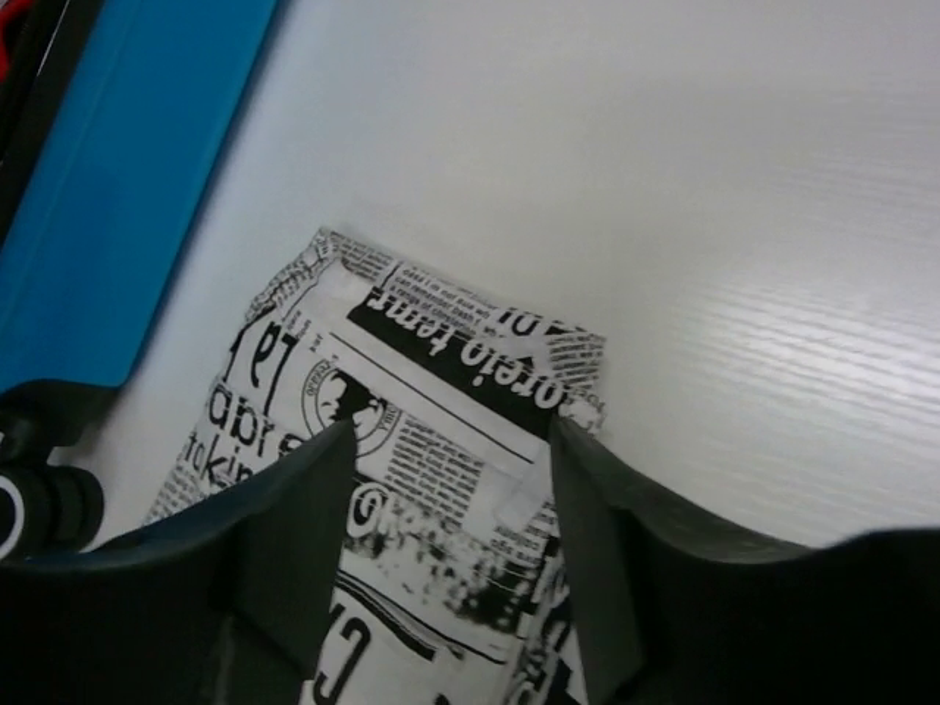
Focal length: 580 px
the blue shell near (147,162) left-right relation to gripper = left
the cloth near (441,367) approach depth from the fingertips = 6.7 cm
axial distance tip to the blue shell near (147,162) = 19.4 cm
sideways move to the cloth near (441,367) = left: 0.7 cm
